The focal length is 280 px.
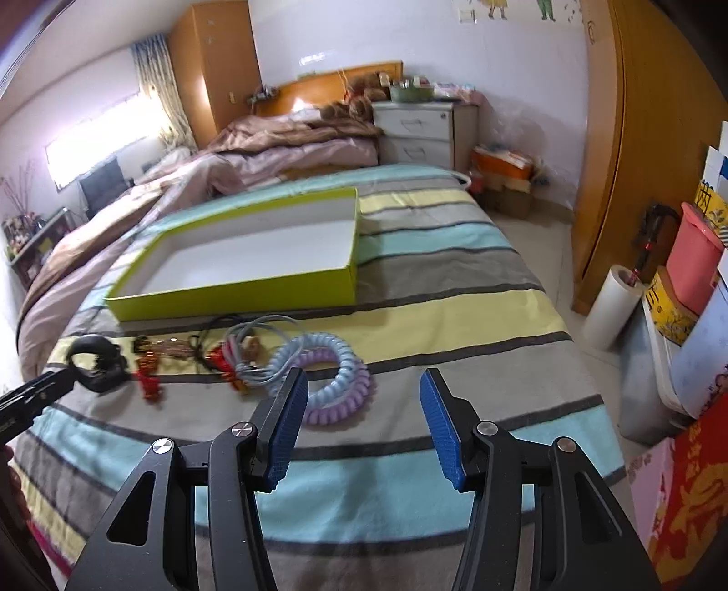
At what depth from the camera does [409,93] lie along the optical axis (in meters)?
0.953

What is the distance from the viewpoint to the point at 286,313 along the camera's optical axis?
0.669 ft

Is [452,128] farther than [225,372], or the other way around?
[452,128]

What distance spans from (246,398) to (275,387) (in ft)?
0.078

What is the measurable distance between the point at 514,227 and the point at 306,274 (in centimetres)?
133.4

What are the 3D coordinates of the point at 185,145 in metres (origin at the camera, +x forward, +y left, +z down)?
(2.046, 1.757, -1.598)

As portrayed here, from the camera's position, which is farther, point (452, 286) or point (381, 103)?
point (381, 103)

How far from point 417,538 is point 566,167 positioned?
1659mm

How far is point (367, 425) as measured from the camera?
0.135 metres

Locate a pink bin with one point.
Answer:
[696,255]

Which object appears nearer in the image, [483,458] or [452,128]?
[483,458]

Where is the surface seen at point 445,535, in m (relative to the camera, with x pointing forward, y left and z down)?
(0.088, -0.037, 0.101)

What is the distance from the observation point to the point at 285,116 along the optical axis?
167.4 cm

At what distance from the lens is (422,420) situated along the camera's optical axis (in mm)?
133

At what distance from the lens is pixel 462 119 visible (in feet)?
3.333

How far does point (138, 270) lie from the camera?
0.867ft

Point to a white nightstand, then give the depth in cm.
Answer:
[419,127], 102.7 cm

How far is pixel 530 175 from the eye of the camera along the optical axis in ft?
3.688

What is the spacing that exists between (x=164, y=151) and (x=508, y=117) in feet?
9.812
